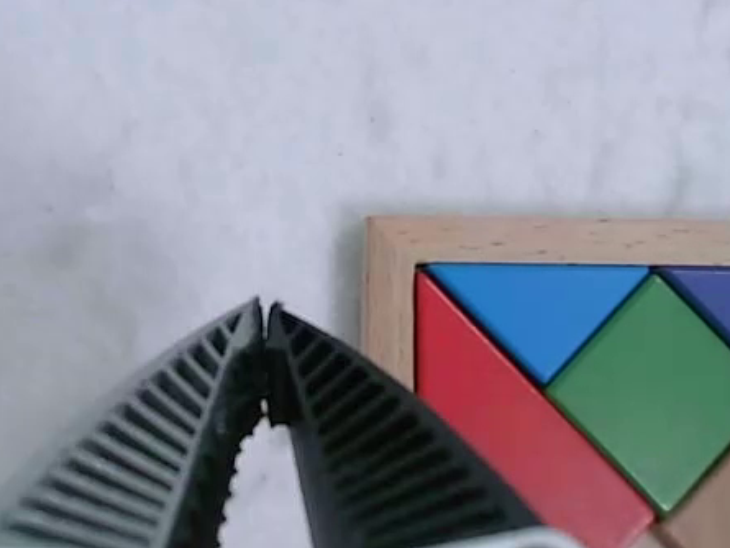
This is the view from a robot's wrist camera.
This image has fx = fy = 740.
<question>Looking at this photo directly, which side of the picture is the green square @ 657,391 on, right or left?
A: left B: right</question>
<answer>B: right</answer>
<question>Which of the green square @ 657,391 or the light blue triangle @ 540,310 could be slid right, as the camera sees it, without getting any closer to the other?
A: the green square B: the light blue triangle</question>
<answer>A: the green square</answer>
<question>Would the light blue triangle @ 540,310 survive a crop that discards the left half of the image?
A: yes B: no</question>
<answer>A: yes</answer>
